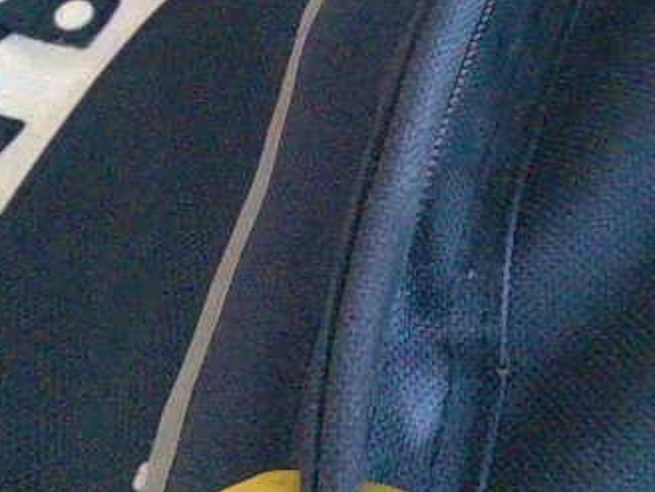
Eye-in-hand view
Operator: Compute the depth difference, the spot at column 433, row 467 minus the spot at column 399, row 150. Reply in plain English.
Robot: The spot at column 433, row 467 is 23 millimetres farther back.
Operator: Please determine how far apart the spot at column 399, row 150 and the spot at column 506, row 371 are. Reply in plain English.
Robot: That's roughly 45 millimetres.
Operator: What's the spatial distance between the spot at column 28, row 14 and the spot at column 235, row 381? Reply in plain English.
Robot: Approximately 209 millimetres.
